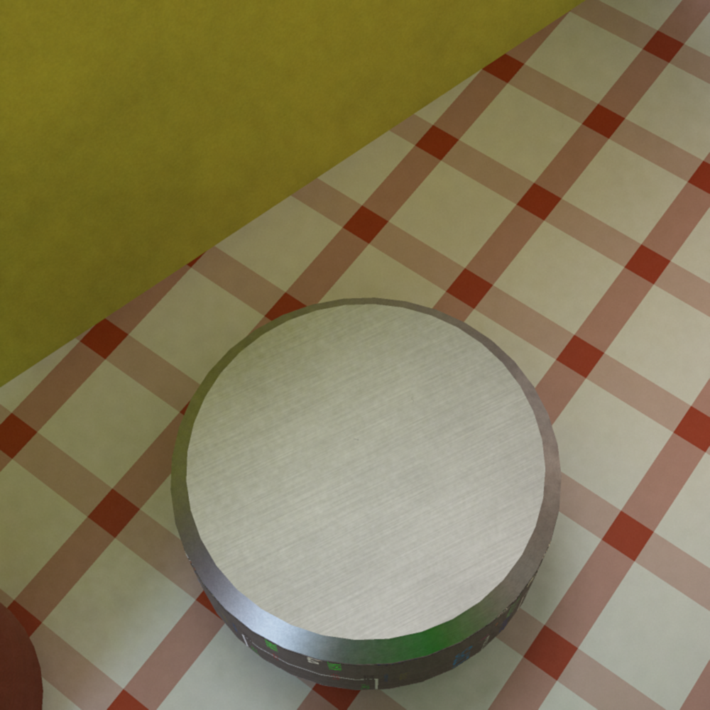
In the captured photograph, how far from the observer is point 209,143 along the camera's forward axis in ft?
0.912

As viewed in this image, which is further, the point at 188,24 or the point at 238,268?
the point at 238,268

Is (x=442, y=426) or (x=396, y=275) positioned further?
(x=396, y=275)

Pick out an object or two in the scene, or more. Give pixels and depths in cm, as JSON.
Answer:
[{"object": "can", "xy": [366, 491], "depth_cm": 24.4}]

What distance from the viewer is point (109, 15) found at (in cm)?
22.6

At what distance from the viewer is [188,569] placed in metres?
0.273

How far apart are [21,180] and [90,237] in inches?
1.28

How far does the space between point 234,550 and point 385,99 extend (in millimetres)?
140

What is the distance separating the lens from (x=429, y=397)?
0.253 meters

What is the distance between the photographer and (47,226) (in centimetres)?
26.0

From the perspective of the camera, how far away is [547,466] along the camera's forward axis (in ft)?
0.808

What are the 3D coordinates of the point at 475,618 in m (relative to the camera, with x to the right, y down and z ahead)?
(0.024, 0.053, 0.233)

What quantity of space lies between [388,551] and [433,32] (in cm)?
14.6

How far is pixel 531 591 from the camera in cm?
26.9

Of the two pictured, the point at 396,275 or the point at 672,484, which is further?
the point at 396,275

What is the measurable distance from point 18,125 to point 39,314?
2.53 inches

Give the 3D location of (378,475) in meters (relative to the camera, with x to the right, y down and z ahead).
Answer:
(0.005, 0.026, 0.245)

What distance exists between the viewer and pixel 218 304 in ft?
1.001
